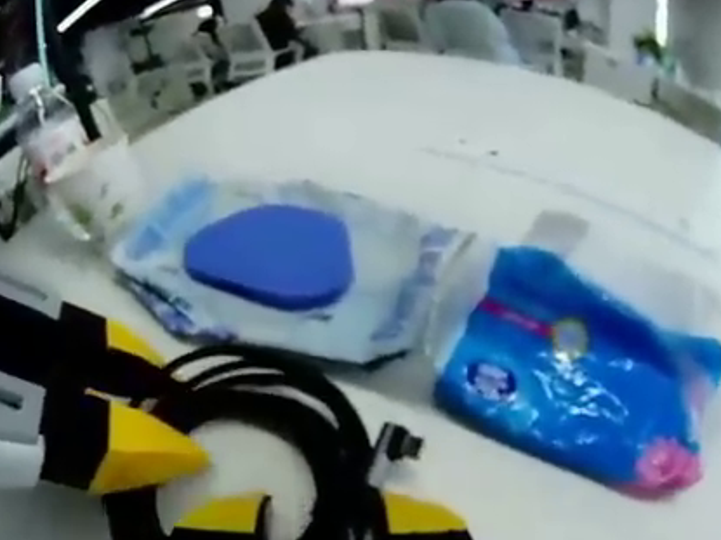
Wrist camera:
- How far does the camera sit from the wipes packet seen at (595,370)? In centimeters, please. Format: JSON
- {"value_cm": 13.0}
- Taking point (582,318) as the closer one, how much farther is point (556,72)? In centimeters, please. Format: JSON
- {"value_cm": 203.5}
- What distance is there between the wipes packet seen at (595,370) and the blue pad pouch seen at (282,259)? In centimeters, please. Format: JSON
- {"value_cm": 16.3}
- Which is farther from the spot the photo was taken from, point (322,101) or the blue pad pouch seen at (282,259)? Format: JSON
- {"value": "point (322,101)"}
